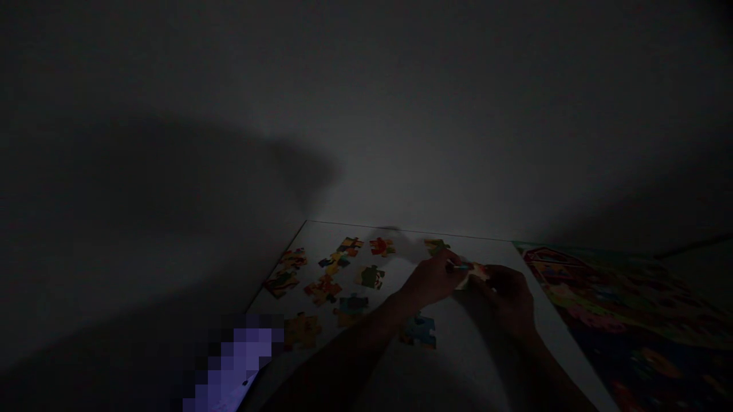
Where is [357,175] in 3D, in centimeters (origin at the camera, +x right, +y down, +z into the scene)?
(-1.5, -11.6, 49.3)

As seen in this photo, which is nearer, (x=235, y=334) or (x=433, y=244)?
(x=235, y=334)

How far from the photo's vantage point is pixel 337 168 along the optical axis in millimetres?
484

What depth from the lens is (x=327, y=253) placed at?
0.440 metres

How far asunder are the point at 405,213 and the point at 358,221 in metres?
0.137

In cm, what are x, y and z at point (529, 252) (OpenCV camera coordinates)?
(42.7, 15.7, 45.9)

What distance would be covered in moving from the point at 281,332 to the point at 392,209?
406mm

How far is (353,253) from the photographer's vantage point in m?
0.439

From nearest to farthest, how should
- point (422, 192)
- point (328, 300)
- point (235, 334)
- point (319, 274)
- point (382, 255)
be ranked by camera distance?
point (235, 334), point (328, 300), point (319, 274), point (382, 255), point (422, 192)

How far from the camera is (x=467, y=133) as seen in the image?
1.603ft

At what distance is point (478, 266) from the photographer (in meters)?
0.318

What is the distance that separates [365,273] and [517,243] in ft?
1.419

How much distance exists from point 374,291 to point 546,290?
0.363m

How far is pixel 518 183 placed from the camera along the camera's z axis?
0.499m

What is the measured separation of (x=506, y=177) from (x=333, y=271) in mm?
564

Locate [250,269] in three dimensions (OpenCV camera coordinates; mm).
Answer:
(-254, 188, 400)

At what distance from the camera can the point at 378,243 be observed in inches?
18.49

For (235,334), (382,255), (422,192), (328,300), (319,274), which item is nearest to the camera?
(235,334)

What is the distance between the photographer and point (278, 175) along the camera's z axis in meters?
0.468

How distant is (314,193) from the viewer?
1.609 ft

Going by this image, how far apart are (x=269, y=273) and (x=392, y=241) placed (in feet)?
1.008

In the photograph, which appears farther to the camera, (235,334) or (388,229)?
(388,229)
